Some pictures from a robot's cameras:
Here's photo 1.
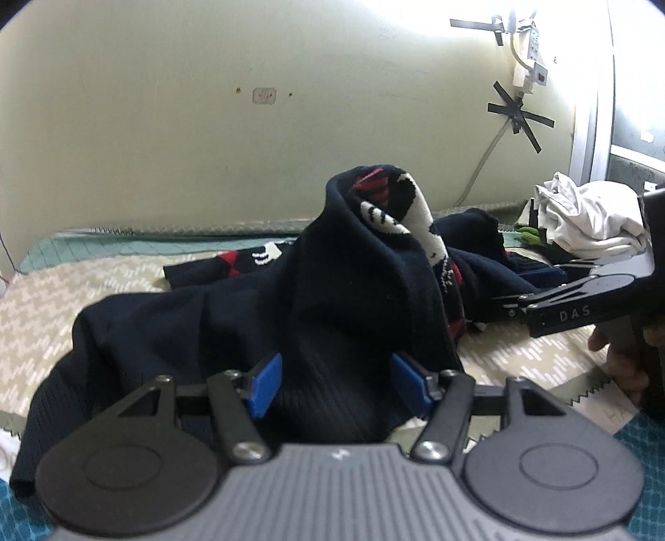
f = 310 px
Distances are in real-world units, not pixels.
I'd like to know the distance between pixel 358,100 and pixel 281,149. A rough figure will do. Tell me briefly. Around 14 cm, point to point.
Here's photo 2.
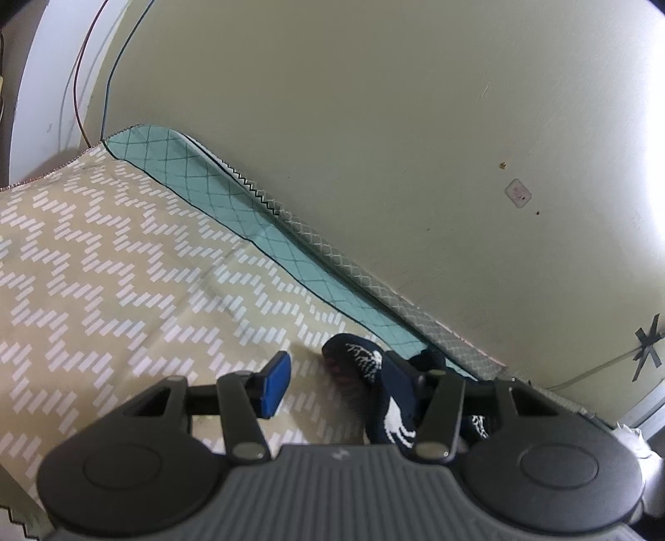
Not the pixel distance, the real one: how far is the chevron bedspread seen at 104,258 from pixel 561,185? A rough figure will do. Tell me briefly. Best guess: 46 cm.
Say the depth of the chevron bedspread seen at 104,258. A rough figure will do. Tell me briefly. Estimated at 16 cm.
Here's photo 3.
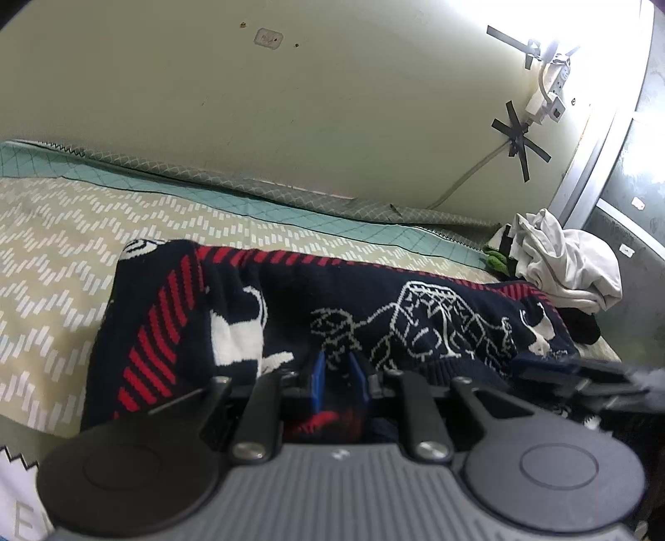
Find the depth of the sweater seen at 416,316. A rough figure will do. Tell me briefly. Roughly 18 cm.
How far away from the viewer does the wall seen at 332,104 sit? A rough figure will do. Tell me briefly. Close to 39 cm.
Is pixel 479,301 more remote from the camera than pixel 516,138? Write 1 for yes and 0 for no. 0
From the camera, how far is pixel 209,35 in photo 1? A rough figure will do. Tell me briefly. Roughly 29 cm from the viewpoint.
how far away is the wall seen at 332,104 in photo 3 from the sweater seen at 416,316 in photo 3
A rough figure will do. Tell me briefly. Around 35 cm.
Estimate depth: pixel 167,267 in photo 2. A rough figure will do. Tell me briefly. Roughly 19 cm.
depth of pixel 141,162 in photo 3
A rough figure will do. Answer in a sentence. The depth is 31 cm.
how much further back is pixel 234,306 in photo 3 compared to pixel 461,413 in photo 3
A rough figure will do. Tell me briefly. Approximately 6 cm.
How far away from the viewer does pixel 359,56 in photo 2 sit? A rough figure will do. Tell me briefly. Roughly 25 cm.
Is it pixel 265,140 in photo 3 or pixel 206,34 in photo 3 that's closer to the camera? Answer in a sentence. Pixel 206,34 in photo 3 is closer.
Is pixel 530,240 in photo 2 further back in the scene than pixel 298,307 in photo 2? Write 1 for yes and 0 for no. 1
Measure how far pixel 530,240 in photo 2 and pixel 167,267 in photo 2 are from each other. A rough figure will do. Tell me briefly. Just about 39 cm.
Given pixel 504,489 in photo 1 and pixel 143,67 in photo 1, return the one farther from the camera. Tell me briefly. Pixel 143,67 in photo 1, by depth.
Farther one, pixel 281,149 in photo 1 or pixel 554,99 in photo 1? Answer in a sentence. It would be pixel 554,99 in photo 1.
